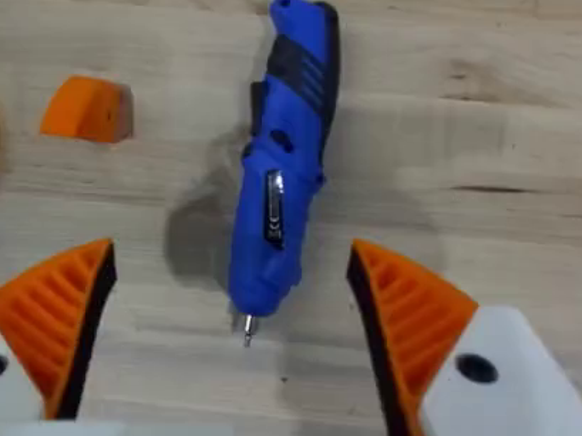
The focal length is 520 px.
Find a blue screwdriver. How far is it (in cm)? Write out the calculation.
Location: (293, 97)
Edges: (266, 315), (305, 1)
Span in the image = sqrt((305 - 266)^2 + (315 - 1)^2) = 316 px
Real span ≈ 20.0 cm
Distance from the camera = focal length * real span / span in the image = 520 * 20.0 / 316 = 32.9 cm
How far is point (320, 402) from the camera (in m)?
0.38
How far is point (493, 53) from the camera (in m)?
0.35
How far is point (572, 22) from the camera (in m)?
0.35
